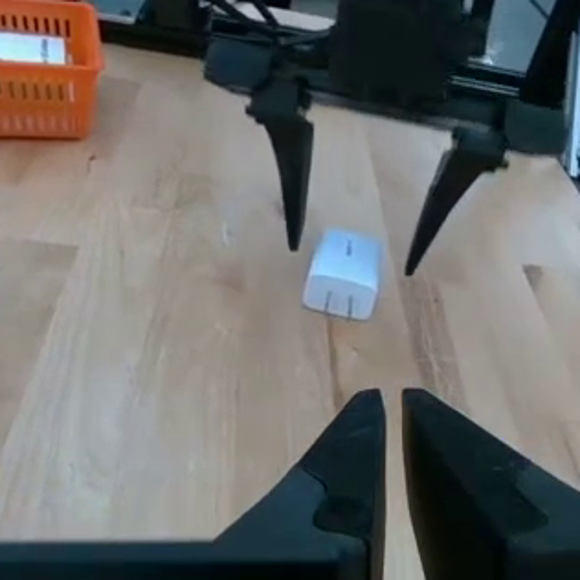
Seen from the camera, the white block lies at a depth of 32 centimetres.
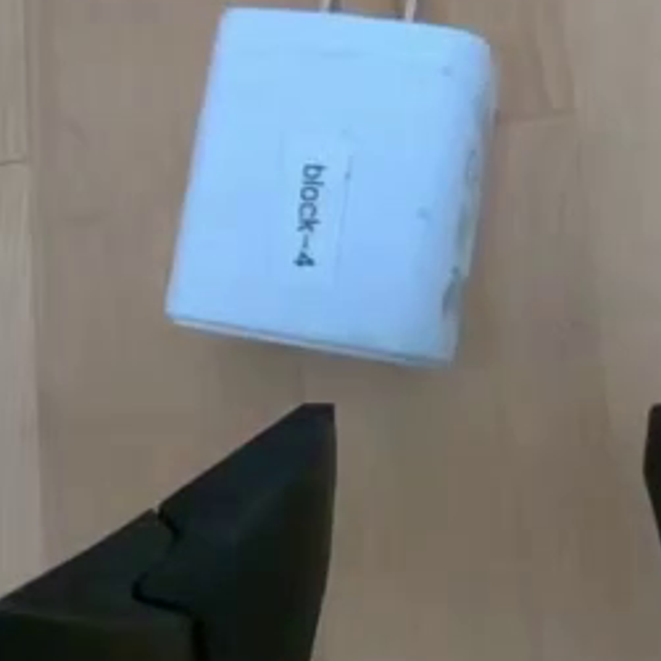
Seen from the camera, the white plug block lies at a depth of 11 centimetres.
